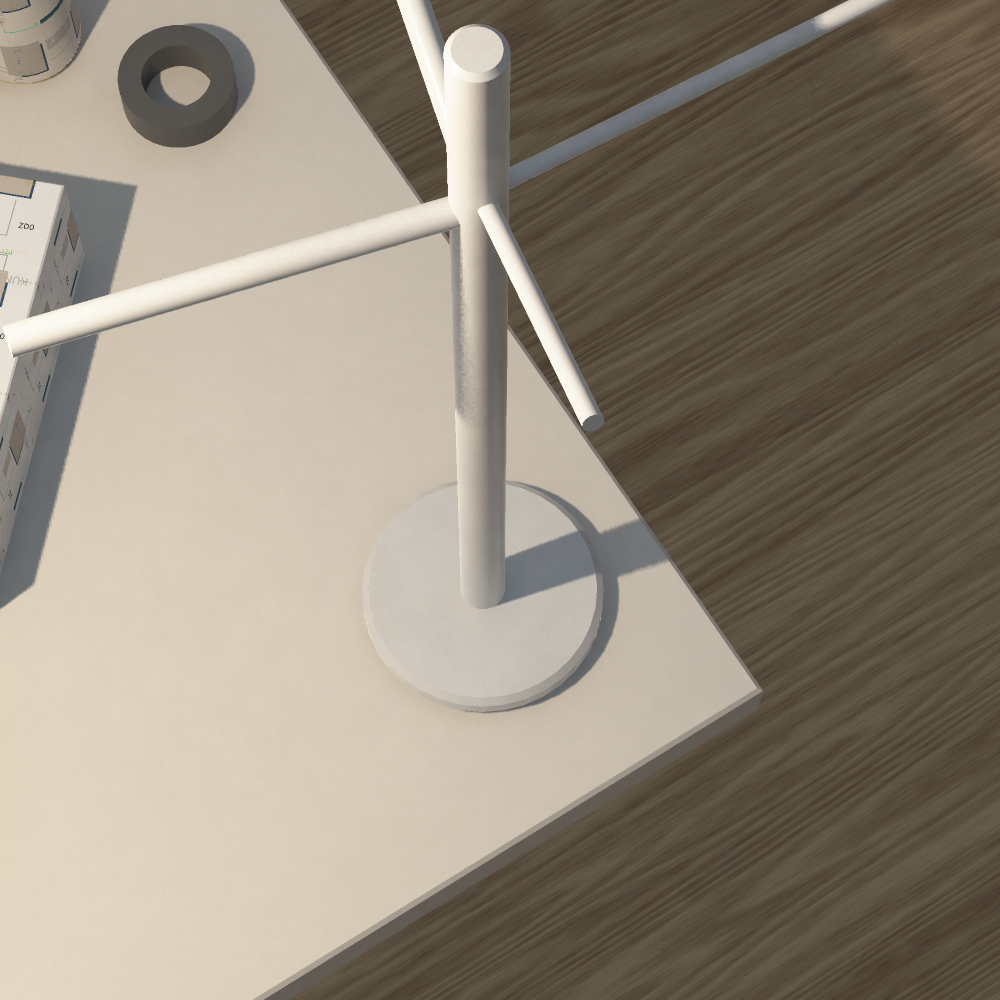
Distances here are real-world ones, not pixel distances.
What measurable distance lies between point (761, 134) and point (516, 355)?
1044mm

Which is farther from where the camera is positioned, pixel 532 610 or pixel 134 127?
pixel 134 127

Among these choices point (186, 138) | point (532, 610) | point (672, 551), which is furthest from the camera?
point (672, 551)

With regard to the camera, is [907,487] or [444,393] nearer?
[444,393]

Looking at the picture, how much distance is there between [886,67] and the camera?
7.669 ft

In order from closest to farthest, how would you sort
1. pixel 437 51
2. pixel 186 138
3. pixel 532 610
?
pixel 437 51 → pixel 532 610 → pixel 186 138

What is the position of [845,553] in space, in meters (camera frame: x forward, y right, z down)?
(2.190, 0.258, 0.040)

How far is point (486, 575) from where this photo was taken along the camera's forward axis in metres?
1.218

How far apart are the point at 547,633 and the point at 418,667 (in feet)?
0.187

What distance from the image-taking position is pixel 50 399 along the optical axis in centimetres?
130.7

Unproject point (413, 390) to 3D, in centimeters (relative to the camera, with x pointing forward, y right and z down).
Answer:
(130.9, -3.9, -4.9)

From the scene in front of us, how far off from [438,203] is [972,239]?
1.426 metres

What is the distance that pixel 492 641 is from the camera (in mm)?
1252

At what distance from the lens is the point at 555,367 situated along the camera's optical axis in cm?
85.8

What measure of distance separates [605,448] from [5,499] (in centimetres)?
100.3

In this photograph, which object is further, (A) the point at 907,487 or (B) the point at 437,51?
(A) the point at 907,487

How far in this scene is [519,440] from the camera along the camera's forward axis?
130.1 cm

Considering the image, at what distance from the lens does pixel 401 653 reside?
1.250 meters

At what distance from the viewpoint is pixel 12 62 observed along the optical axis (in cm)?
134.1

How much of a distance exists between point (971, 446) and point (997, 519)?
61mm

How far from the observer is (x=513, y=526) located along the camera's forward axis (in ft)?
4.170

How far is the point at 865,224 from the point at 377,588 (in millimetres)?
1110

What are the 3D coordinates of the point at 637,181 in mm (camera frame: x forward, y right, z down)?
(2301, 108, -250)
